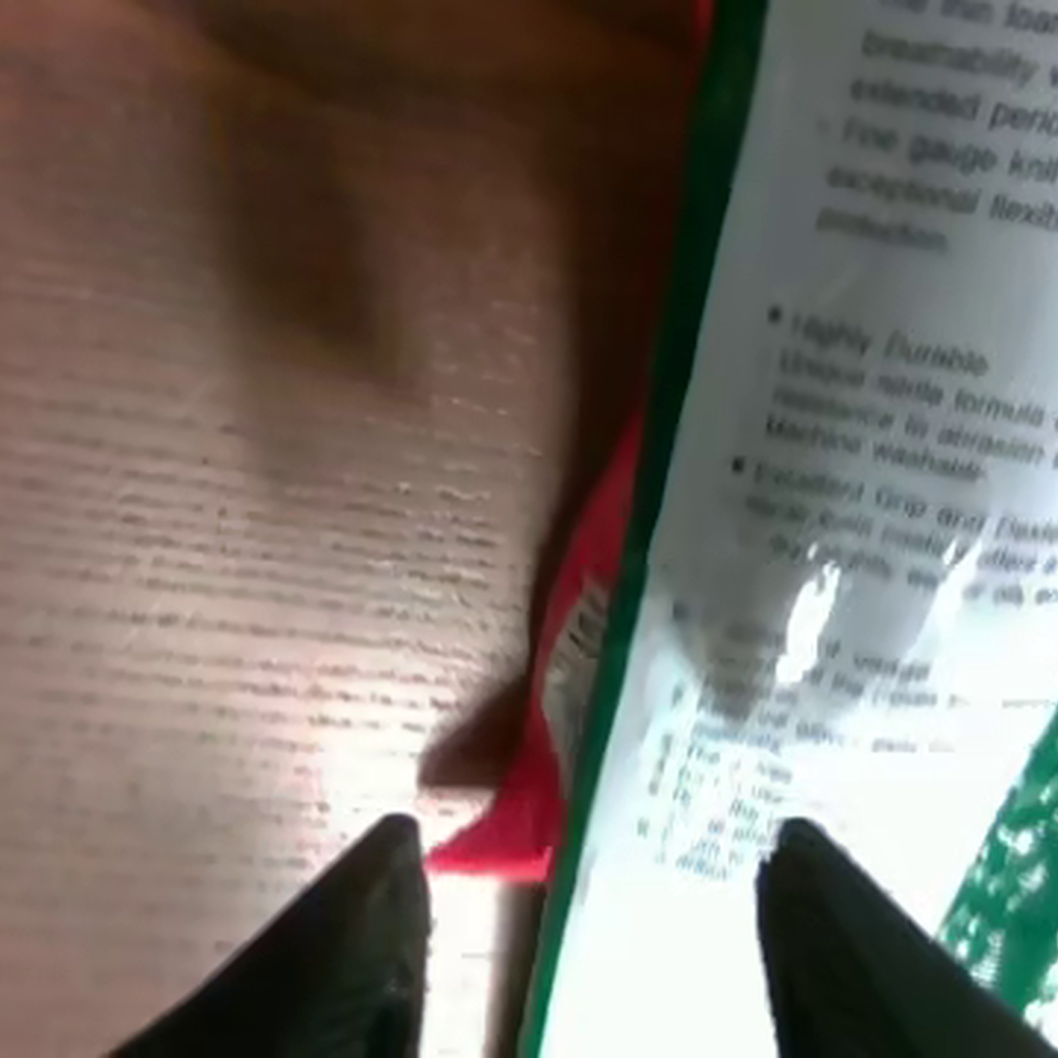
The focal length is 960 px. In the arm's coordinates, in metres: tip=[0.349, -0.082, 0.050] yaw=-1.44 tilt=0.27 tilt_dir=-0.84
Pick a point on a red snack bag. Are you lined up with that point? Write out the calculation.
Red snack bag: pixel (504, 847)
Going straight down, the gripper lands at: (495, 625)
Gap right in the picture ≈ 0.000 m
Gap up in the picture ≈ -0.034 m
Picture right, in the arm's axes = (cos(yaw), sin(yaw)) = (cos(-1.44), sin(-1.44)) = (0.130, -0.991)
Picture up, in the arm's axes = (-sin(yaw), cos(yaw)) = (0.991, 0.130)
Move = gap right * picture right + gap up * picture up = 0.000 * (0.130, -0.991) + (-0.034) * (0.991, 0.130) = (-0.034, -0.004) m
Target = tip + move = (0.349, -0.082) + (-0.034, -0.004) = (0.315, -0.086) m
Length of the move = sqrt((-0.034)^2 + (-0.004)^2) = 0.034 m
Lined up (within 0.02 m)? 0.034 >= 0.02, so no
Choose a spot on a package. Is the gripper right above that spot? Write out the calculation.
Package: pixel (1012, 204)
Going straight down, the gripper lands at: (495, 625)
Gap right in the picture ≈ 0.045 m
Gap up in the picture ≈ 0.064 m
Picture right, in the arm's axes = (cos(yaw), sin(yaw)) = (cos(-1.44), sin(-1.44)) = (0.130, -0.991)
Picture up, in the arm's axes = (-sin(yaw), cos(yaw)) = (0.991, 0.130)
Move = gap right * picture right + gap up * picture up = 0.045 * (0.130, -0.991) + 0.064 * (0.991, 0.130) = (0.069, -0.036) m
Target = tip + move = (0.349, -0.082) + (0.069, -0.036) = (0.418, -0.118) m
Length of the move = sqrt(0.069^2 + (-0.036)^2) = 0.078 m
Lined up (within 0.02 m)? 0.078 >= 0.02, so no
